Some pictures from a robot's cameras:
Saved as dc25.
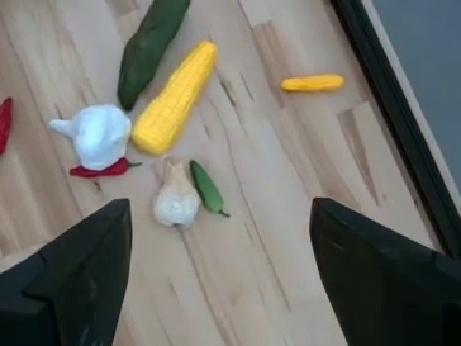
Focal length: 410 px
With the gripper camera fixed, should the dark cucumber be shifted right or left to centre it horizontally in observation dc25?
right
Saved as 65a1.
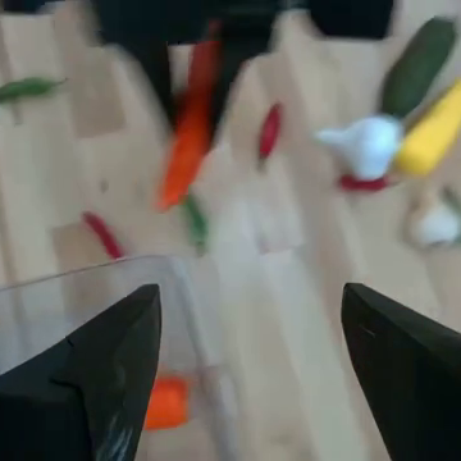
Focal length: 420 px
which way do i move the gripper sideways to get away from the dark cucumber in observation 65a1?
left
